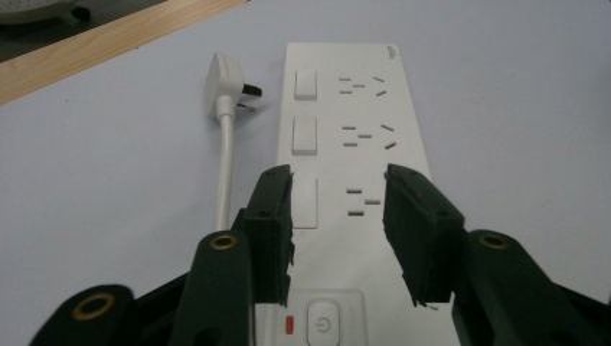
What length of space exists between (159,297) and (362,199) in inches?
4.51

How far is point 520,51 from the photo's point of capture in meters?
0.273

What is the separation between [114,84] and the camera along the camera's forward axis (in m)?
0.245

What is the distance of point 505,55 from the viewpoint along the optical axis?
0.884 ft

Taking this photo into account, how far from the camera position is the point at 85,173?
0.653 ft

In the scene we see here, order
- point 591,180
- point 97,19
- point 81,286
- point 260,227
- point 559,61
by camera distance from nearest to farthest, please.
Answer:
point 260,227
point 81,286
point 591,180
point 559,61
point 97,19

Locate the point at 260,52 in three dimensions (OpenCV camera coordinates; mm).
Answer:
(-39, -104, 268)

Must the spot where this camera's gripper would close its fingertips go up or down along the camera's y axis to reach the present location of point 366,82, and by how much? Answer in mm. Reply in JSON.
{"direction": "up", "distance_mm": 68}

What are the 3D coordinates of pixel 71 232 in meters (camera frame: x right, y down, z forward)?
(-0.134, 0.034, 0.177)

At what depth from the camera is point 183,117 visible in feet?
0.742

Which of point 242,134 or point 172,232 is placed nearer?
point 172,232

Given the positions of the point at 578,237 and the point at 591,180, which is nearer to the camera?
the point at 578,237

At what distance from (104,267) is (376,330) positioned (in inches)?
5.62

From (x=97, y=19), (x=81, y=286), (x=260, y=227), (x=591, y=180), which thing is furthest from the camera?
(x=97, y=19)

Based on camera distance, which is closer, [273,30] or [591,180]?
[591,180]

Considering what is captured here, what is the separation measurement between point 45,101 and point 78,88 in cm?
2.4

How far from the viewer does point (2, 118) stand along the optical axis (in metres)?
0.224

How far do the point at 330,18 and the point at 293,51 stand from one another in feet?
0.316

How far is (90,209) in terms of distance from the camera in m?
0.185

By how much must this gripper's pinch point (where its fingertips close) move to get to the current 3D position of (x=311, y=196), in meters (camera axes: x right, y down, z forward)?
(-0.006, 0.005, 0.048)

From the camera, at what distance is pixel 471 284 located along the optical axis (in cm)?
6.7

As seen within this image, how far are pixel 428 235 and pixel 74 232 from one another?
0.631 ft

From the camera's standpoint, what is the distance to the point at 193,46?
272 millimetres

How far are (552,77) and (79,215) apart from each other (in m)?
0.358

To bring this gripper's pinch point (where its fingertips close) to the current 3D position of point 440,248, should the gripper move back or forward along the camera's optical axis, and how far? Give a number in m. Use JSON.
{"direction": "back", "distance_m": 0.040}

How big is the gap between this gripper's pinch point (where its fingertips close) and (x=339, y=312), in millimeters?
53

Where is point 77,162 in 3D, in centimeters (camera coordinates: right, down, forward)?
(-15.0, -0.7, 20.4)
